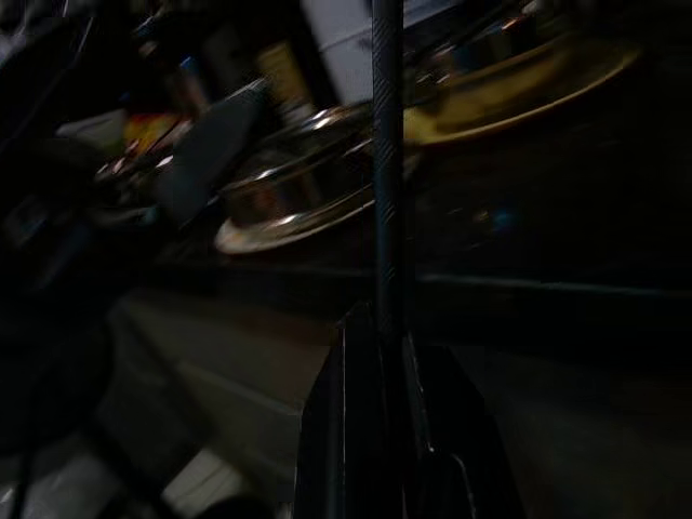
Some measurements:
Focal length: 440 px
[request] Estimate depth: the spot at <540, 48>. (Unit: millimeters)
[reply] 317 mm
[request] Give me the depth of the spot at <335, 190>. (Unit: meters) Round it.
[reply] 0.32 m
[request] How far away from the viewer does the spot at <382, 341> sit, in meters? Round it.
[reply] 0.09 m
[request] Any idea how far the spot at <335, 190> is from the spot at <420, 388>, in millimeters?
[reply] 252 mm
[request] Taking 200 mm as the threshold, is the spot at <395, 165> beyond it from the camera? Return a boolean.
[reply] false
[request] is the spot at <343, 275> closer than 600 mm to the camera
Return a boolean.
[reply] true
